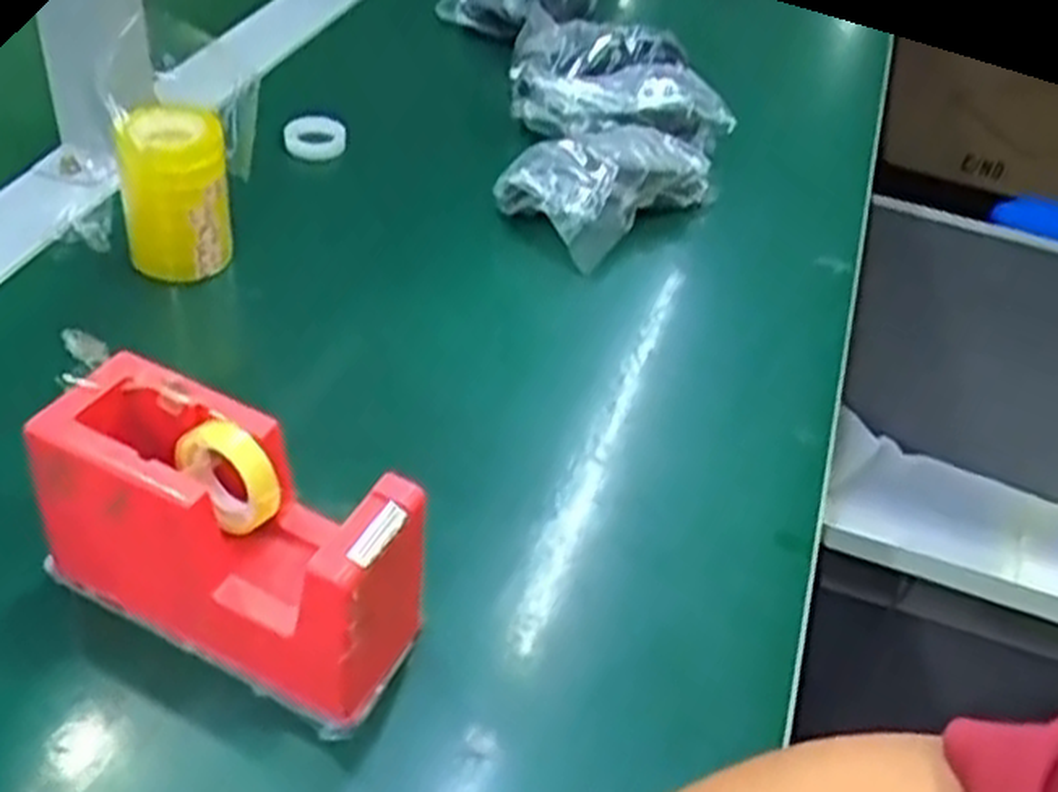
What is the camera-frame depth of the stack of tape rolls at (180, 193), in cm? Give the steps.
Edge pixels: (165, 104), (185, 283)
Real size parallel to the image plane: about 8.9 cm
Apparent size = sqrt((185 - 165)^2 + (283 - 104)^2) = 180 px
Focal length: about 1090 px
Depth = focal length * real size / apparent size = 1090 * 8.9 / 180 = 53.9 cm
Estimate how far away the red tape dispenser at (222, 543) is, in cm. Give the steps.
Edge pixels: (30, 419), (414, 642)
Real size parallel to the image plane: about 15.2 cm
Apparent size = sqrt((414 - 30)^2 + (642 - 419)^2) = 444 px
Depth = focal length * real size / apparent size = 1090 * 15.2 / 444 = 37.3 cm
